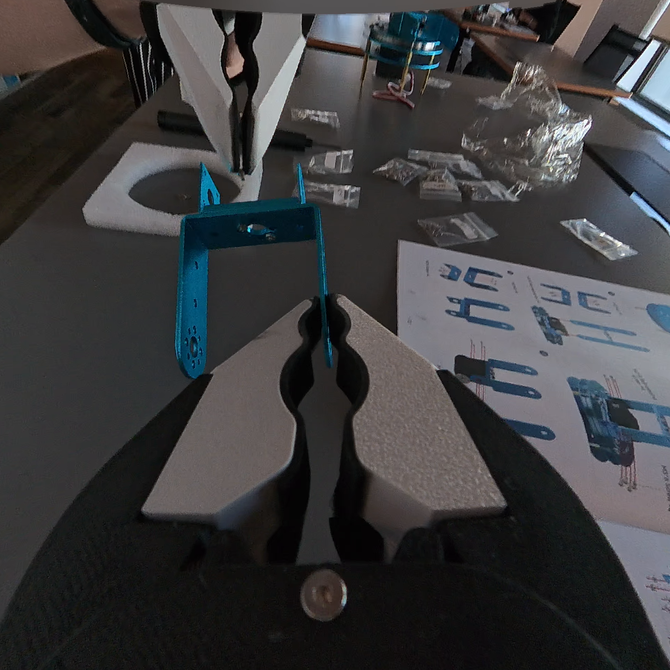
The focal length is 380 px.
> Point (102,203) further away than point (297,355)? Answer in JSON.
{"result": true}
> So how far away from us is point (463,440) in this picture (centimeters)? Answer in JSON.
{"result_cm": 7.8}
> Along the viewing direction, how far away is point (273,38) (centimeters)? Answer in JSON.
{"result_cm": 16.0}
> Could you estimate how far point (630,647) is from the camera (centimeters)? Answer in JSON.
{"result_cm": 5.0}
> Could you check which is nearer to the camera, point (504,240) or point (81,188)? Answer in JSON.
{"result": "point (81,188)"}
